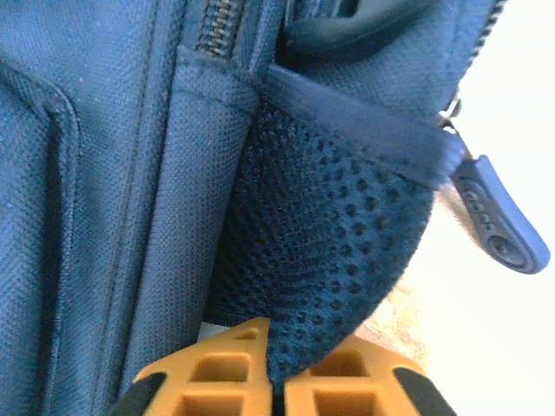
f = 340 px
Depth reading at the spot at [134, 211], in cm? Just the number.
6.9
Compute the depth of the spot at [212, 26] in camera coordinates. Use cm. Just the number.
6.0
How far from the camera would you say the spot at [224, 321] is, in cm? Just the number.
9.6
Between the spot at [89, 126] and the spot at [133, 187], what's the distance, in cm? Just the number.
1.6
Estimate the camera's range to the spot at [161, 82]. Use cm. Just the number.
6.2
